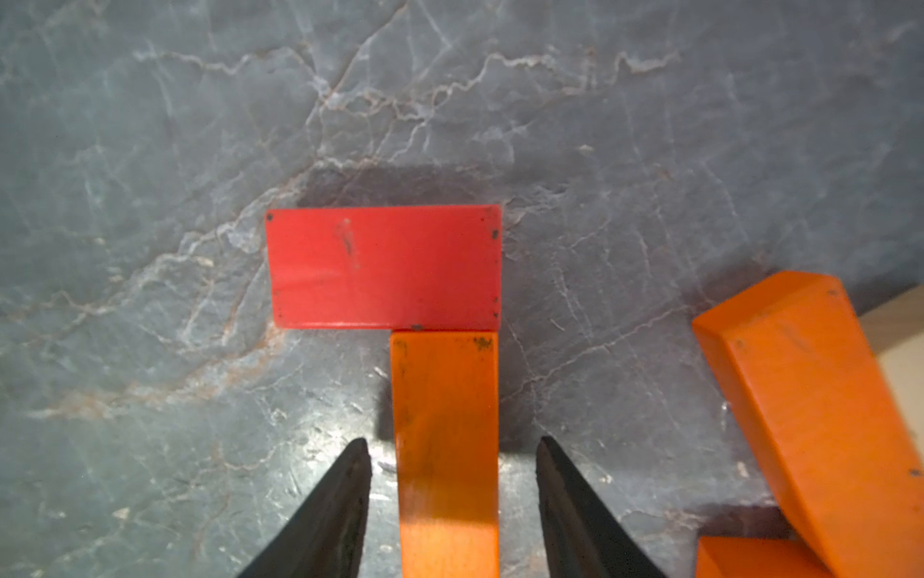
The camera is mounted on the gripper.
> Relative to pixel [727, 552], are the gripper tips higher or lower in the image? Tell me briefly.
In the image, the gripper tips appear higher than pixel [727, 552].
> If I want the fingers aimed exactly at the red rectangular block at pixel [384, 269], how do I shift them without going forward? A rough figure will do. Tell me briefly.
Just 2 centimetres left and 5 centimetres up.
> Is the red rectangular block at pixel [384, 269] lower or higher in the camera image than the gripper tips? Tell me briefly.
In the camera image, the red rectangular block at pixel [384, 269] appears higher than the gripper tips.
